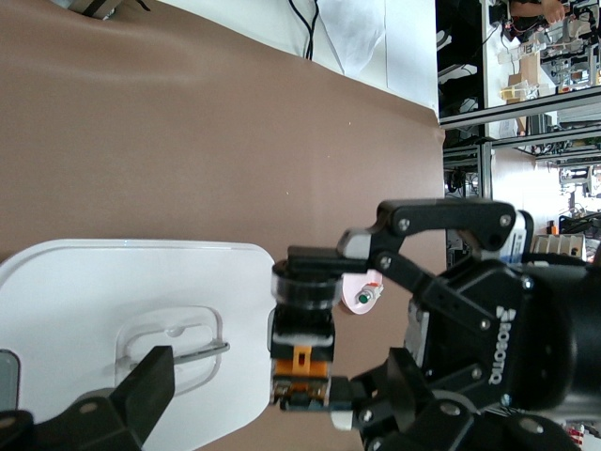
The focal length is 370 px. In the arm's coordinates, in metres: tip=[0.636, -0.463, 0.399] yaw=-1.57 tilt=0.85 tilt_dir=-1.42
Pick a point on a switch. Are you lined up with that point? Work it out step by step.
Switch: at (302, 338)
Where the gripper would land if it went straight down: (278, 366)
Offset right in the picture ≈ 0.006 m
Offset up in the picture ≈ 0.013 m
Picture right, in the arm's axes = (cos(yaw), sin(yaw)) = (cos(-1.57), sin(-1.57)) = (0.001, -1.000)
Picture up, in the arm's axes = (-sin(yaw), cos(yaw)) = (1.000, 0.001)
Move = offset right × picture right + offset up × picture up = 0.006 × (0.001, -1.000) + 0.013 × (1.000, 0.001) = (0.013, -0.006) m
Target = tip + move = (0.636, -0.463) + (0.013, -0.006) = (0.649, -0.469) m
Length of the move = √(0.013² + (-0.006)²) = 0.014 m
Lined up (within 0.02 m)? 0.014 < 0.02, so yes
